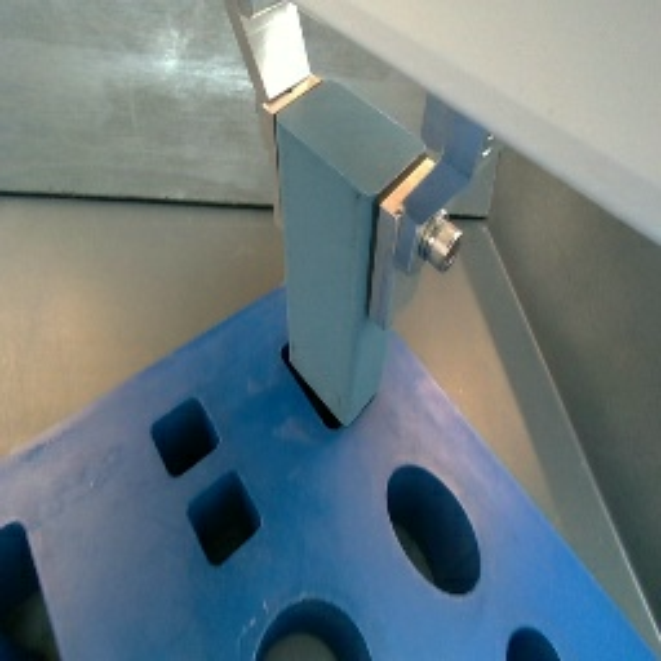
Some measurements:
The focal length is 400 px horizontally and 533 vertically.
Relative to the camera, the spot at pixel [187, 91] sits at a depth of 30.7cm.
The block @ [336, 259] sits 13.3cm from the camera.
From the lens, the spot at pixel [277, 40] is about 12.4cm away.
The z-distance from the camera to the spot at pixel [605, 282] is 26.0cm.
